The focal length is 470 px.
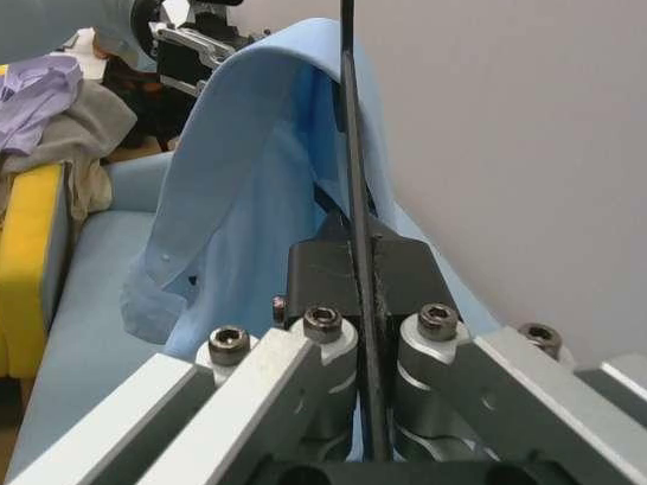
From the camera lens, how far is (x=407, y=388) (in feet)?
0.40

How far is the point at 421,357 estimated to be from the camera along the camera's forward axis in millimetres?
118

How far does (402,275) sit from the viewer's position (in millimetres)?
147

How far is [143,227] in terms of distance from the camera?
3.958ft

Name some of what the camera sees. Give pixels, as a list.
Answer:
- shirt (250, 164)

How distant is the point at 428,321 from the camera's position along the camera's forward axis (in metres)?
0.12

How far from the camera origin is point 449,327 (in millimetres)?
120
